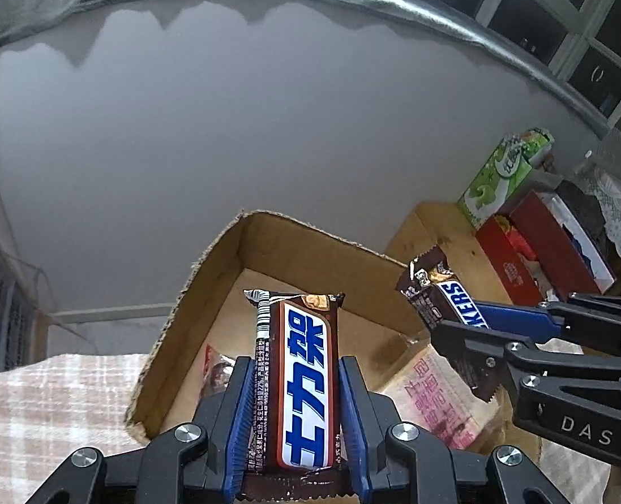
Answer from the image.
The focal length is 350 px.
Q1. How far away from the viewer does the point at (55, 420) sit?
A1. Looking through the camera, the point at (55, 420) is about 16.0 cm away.

Q2. Taking depth into account, what's the distance between the point at (556, 425) and the point at (7, 242)?
A2. The actual distance between the point at (556, 425) and the point at (7, 242) is close to 83.8 cm.

Q3. Which is the more distant of the point at (7, 242) and the point at (553, 358)?
A3. For the point at (7, 242) versus the point at (553, 358), the deeper object is the point at (7, 242).

Q4. Need depth of the point at (556, 425) from the camera.
A4. The point at (556, 425) appears at a camera distance of 8.1 cm.

Q5. Compute the depth of the point at (396, 499) in camera coordinates.
A5. Seen from the camera, the point at (396, 499) lies at a depth of 6.2 cm.

